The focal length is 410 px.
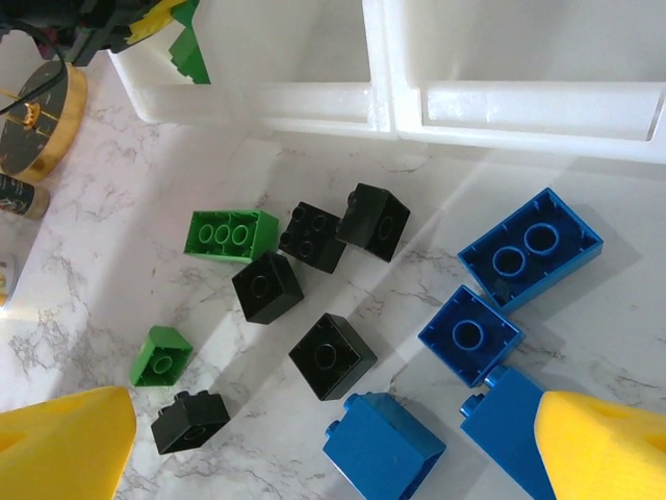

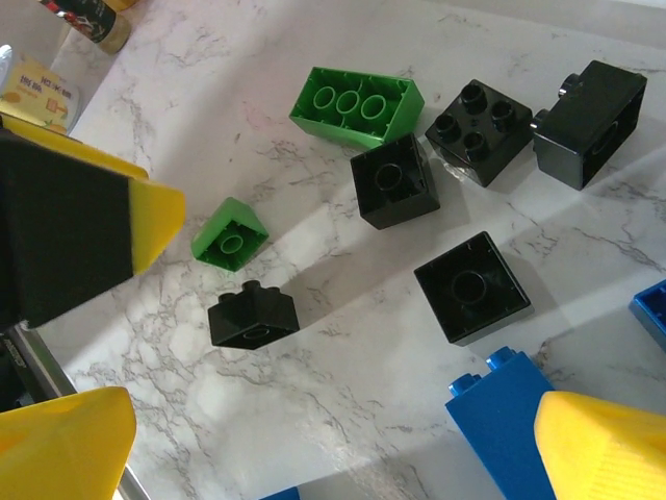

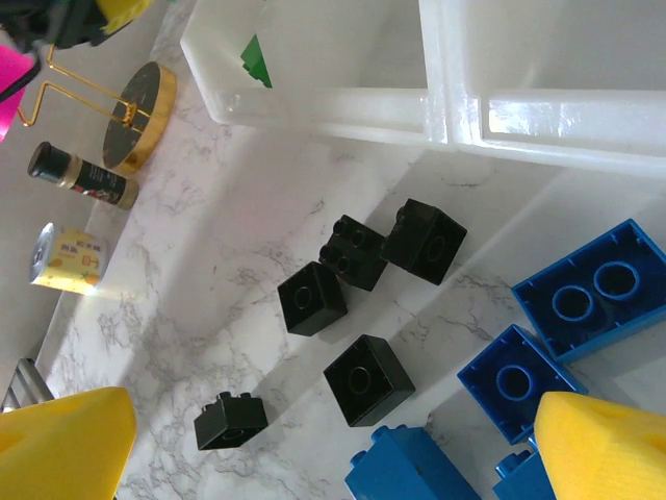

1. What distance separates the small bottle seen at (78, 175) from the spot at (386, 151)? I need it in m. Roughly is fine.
about 0.37 m
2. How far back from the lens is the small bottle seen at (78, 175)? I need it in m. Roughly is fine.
about 0.45 m
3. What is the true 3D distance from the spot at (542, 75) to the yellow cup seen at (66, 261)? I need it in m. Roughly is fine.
about 0.50 m
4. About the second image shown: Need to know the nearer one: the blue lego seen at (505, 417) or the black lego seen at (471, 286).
the blue lego
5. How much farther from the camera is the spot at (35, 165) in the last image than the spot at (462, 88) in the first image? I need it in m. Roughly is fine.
0.25 m
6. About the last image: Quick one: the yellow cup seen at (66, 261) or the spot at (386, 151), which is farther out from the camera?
the yellow cup seen at (66, 261)
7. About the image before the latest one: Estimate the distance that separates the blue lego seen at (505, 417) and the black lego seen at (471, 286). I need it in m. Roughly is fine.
about 0.05 m
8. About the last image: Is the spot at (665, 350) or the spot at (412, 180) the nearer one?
the spot at (665, 350)
